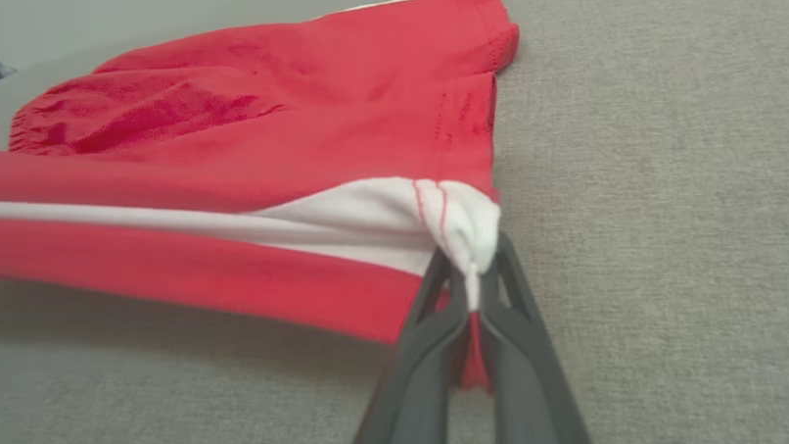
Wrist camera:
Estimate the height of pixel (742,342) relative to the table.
0 millimeters
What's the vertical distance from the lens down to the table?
154 millimeters
